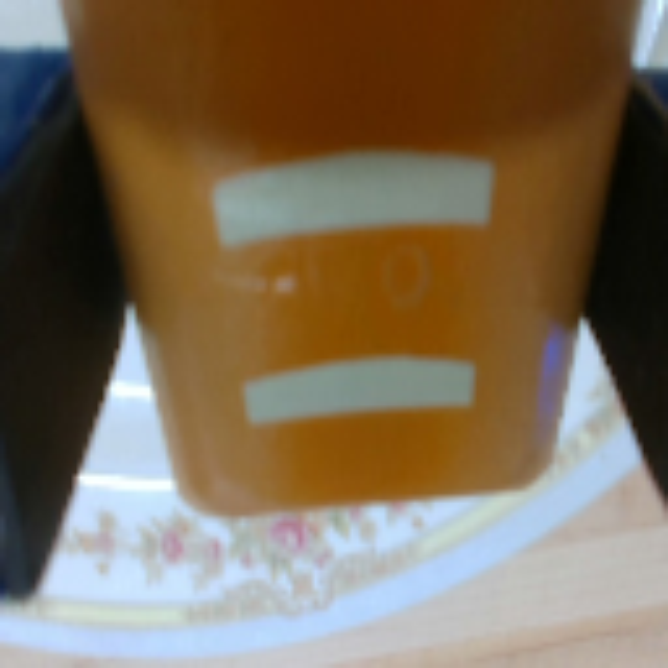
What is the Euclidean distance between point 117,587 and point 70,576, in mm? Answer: I get 11 mm.
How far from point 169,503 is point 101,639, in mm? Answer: 33 mm or so.
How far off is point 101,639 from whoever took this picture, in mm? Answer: About 162 mm from the camera.
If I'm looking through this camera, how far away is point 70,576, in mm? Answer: Roughly 158 mm from the viewpoint.
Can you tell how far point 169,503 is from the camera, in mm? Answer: It's 156 mm away.
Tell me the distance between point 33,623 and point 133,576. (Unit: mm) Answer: About 26 mm, straight-line.
